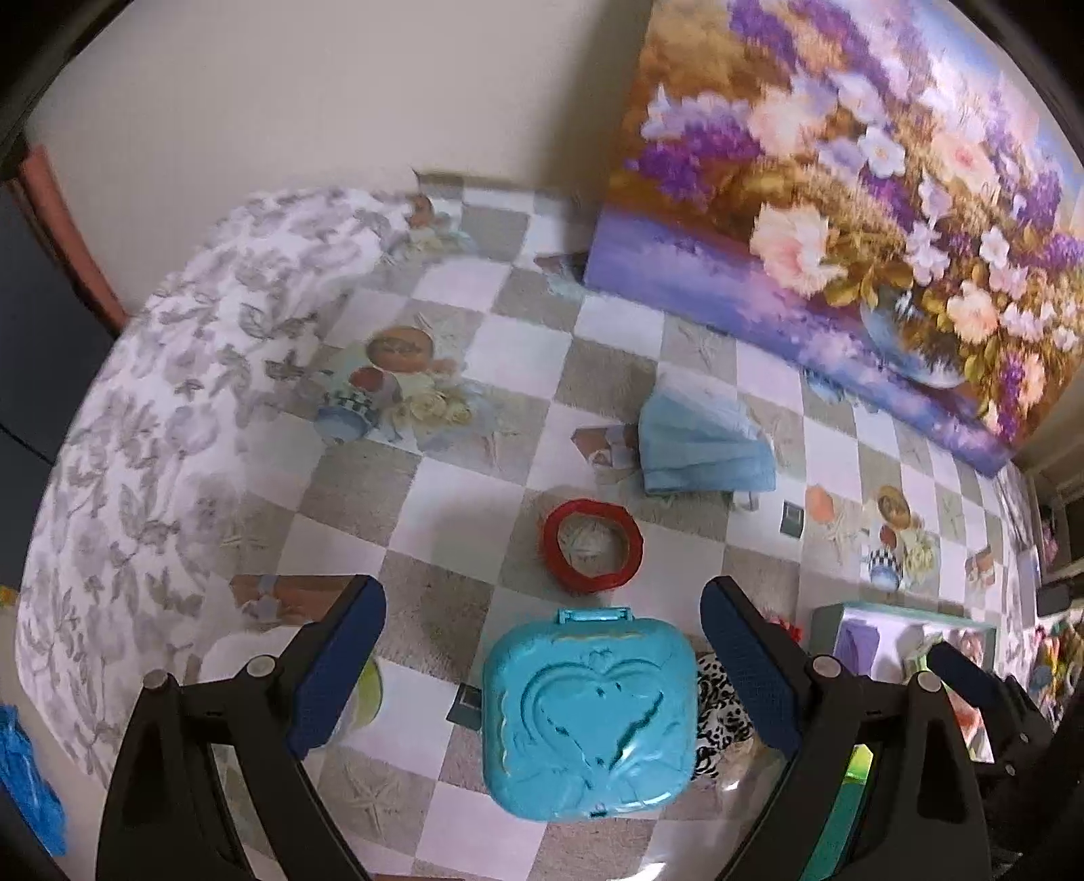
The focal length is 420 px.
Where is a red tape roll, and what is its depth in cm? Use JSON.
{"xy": [577, 582], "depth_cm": 21.8}
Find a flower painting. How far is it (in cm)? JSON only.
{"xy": [845, 185], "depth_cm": 18.6}
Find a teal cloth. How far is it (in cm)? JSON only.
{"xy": [694, 448], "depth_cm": 24.3}
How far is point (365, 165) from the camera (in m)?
0.347
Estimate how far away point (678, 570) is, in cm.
23.8
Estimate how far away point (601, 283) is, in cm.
31.3
